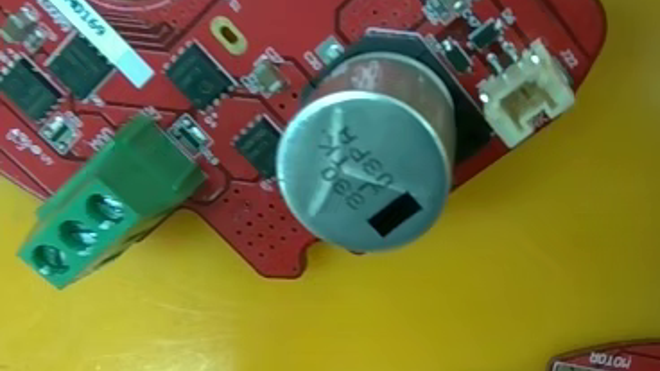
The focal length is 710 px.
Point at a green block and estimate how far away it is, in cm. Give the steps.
Location: (138, 176)
Edges: (40, 272), (173, 145)
Size in the image = √((173 - 40)² + (272 - 145)²) = 184 px
True size ≈ 2.0 cm
Distance = focal length · true size / size in the image = 710 · 2.0 / 184 = 7.7 cm
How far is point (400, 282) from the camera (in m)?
0.096
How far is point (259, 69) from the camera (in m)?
0.076
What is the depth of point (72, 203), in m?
0.071
